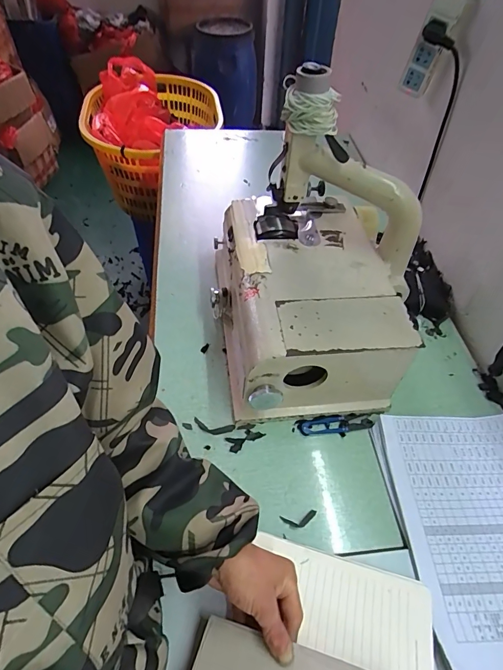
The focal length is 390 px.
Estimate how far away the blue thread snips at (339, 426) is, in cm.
57.0
